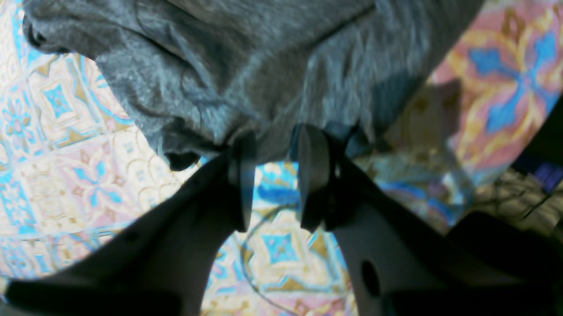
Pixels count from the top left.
[INFO] real distance point (53, 80) to point (79, 141) (centimetres): 6.2
[INFO] camera range to point (487, 89) (centimetres): 14.2
[INFO] point (332, 255) camera distance (centimetres): 19.4
[INFO] farther from viewpoint point (439, 123) vs point (79, 141): point (79, 141)
[INFO] point (210, 76) observed depth (centimetres): 16.7
[INFO] lens-to-point (142, 93) distance (centimetres): 19.8
